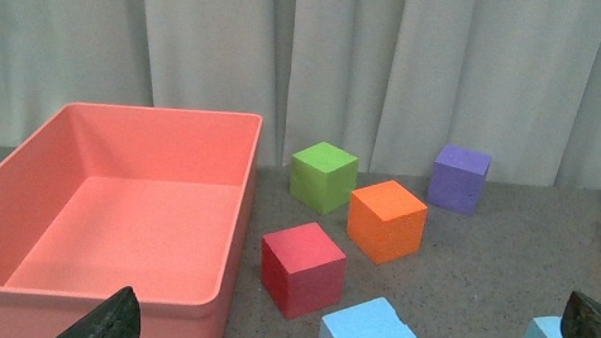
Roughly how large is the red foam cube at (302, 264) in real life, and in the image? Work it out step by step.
Actual size: about 7.9 cm
Edge pixels: (293, 228), (315, 309)
Size in the image = sqrt((315 - 293)^2 + (309 - 228)^2) = 84 px
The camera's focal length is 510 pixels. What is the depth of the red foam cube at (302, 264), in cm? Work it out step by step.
Depth = focal length * actual size / size in the image = 510 * 7.9 / 84 = 48.0 cm
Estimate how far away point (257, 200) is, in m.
0.64
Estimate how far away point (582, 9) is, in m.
0.58
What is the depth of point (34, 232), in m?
0.54
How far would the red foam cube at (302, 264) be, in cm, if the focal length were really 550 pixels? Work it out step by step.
Depth = focal length * actual size / size in the image = 550 * 7.9 / 84 = 51.7 cm
